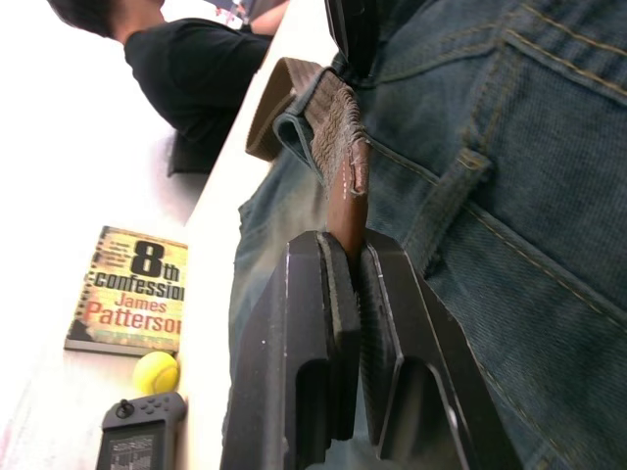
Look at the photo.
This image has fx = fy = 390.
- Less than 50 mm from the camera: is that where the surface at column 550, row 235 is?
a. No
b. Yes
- a.
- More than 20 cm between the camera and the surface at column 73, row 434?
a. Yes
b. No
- a.
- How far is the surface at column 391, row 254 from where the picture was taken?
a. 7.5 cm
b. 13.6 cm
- a.
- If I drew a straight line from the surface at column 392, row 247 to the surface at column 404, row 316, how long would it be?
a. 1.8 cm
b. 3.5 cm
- a.
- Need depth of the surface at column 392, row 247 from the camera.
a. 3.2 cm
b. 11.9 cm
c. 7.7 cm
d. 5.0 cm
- c.
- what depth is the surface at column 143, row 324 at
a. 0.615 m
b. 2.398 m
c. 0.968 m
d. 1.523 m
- a.
